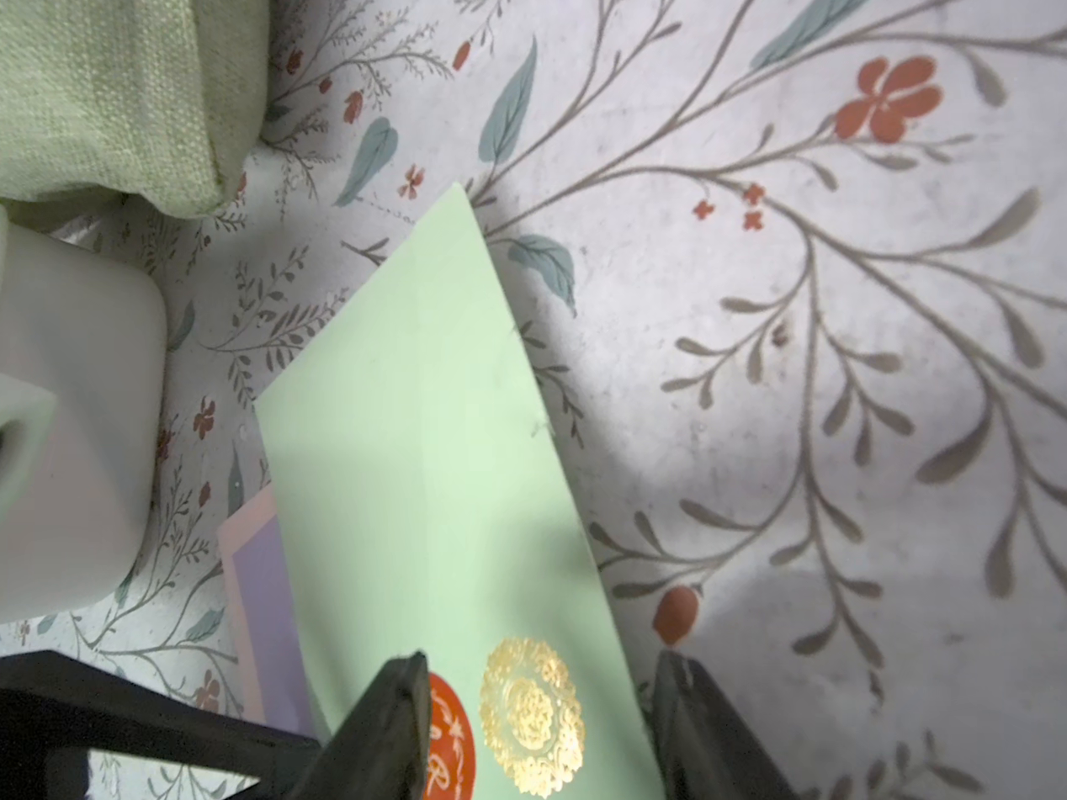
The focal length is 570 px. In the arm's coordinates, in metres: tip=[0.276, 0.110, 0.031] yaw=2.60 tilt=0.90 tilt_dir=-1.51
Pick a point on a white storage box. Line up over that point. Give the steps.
White storage box: pixel (70, 333)
Where the gripper would land: (586, 677)
Gap right in the picture ≈ -0.214 m
Gap up in the picture ≈ 0.092 m
Picture right, in the arm's axes = (cos(yaw), sin(yaw)) = (cos(2.60), sin(2.60)) = (-0.857, 0.516)
Picture up, in the arm's axes = (-sin(yaw), cos(yaw)) = (-0.516, -0.857)
Move = gap right × picture right + gap up × picture up = -0.214 × (-0.857, 0.516) + 0.092 × (-0.516, -0.857) = (0.136, -0.189) m
Goal = tip + move = (0.276, 0.110) + (0.136, -0.189) = (0.412, -0.079) m
Length of the move = √(0.136² + (-0.189)²) = 0.233 m
Already lined up (within 0.02 m)? 0.233 ≥ 0.02, so no
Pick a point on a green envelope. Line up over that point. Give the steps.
Green envelope: pixel (430, 447)
Where the gripper would land: (586, 677)
Gap right in the picture ≈ -0.043 m
Gap up in the picture ≈ 0.043 m
Picture right, in the arm's axes = (cos(yaw), sin(yaw)) = (cos(2.60), sin(2.60)) = (-0.857, 0.516)
Picture up, in the arm's axes = (-sin(yaw), cos(yaw)) = (-0.516, -0.857)
Move = gap right × picture right + gap up × picture up = -0.043 × (-0.857, 0.516) + 0.043 × (-0.516, -0.857) = (0.015, -0.059) m
Goal = tip + move = (0.276, 0.110) + (0.015, -0.059) = (0.291, 0.051) m
Length of the move = √(0.015² + (-0.059)²) = 0.061 m
Already lined up (within 0.02 m)? 0.061 ≥ 0.02, so no
